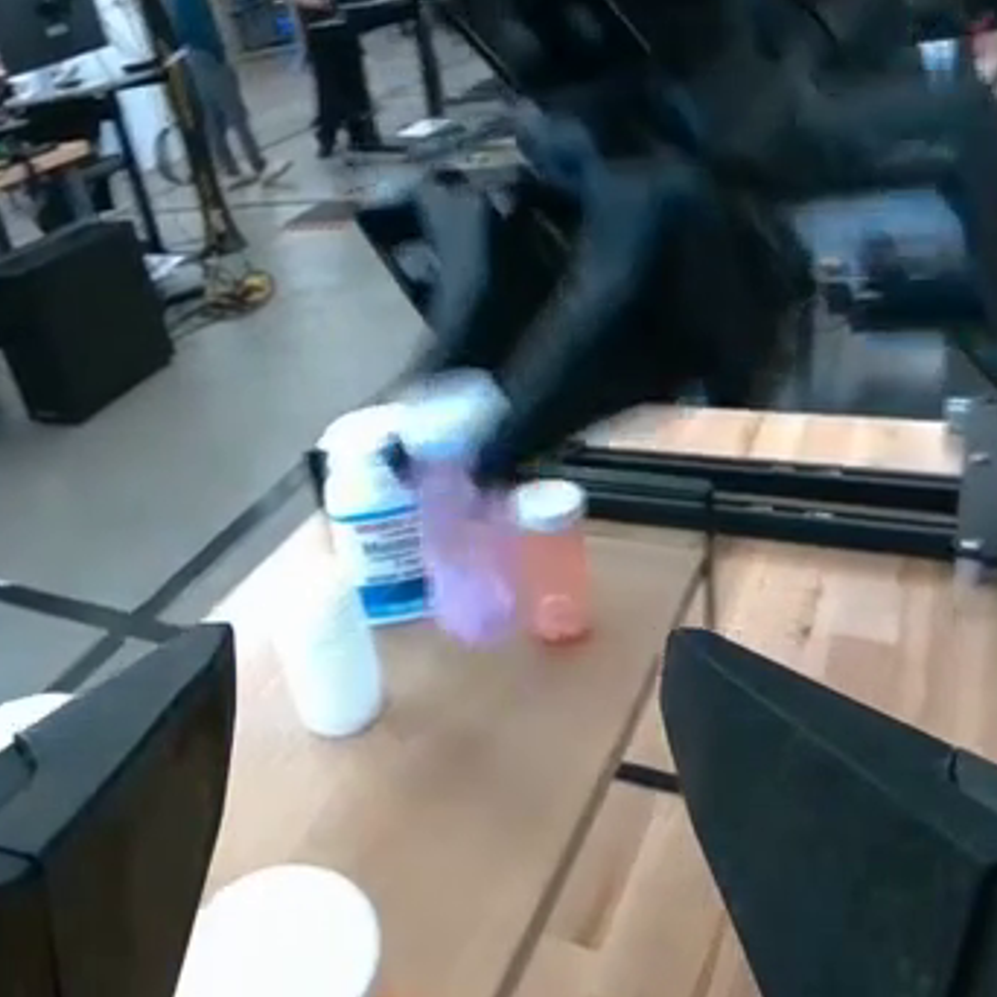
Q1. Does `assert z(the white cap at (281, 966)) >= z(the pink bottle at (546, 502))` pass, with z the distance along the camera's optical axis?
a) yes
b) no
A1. b

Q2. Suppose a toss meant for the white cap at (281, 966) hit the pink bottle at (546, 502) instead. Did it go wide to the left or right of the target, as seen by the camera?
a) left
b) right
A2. b

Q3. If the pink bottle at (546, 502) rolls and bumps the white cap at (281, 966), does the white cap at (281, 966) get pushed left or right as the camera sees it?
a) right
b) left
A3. b

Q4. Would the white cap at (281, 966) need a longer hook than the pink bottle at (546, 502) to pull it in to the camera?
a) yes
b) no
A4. b

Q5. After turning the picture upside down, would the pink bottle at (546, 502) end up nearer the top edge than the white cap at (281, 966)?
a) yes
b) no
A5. b

